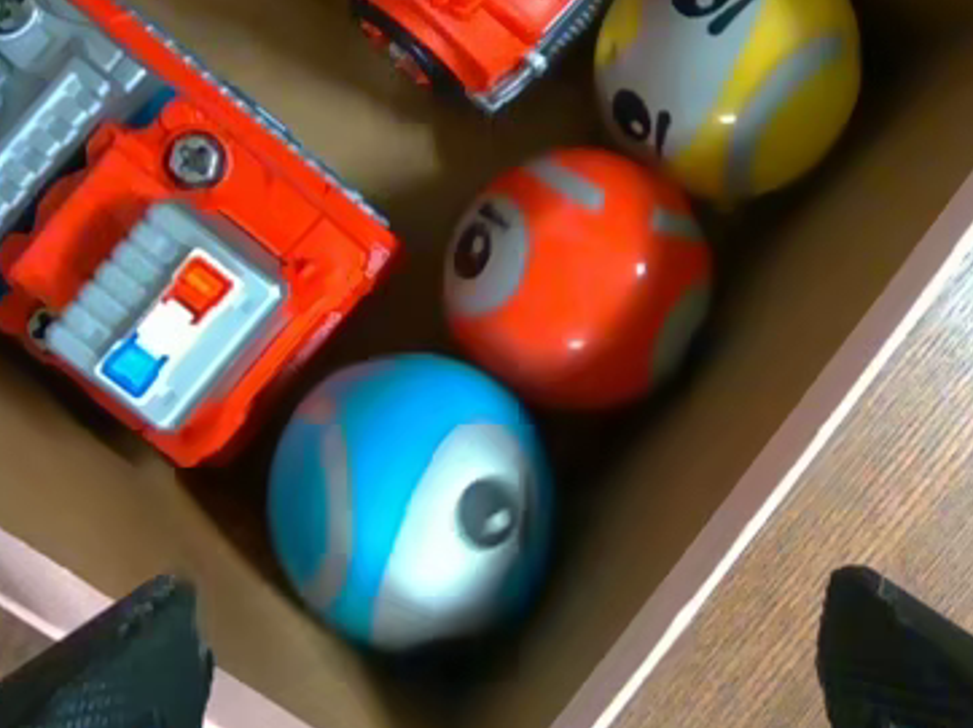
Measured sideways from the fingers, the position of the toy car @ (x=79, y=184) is 0.077 metres to the left.
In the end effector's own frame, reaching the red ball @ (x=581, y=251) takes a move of 0.013 metres to the right, 0.003 metres up and 0.096 metres forward.
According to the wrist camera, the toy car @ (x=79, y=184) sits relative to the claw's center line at 0.025 metres up.
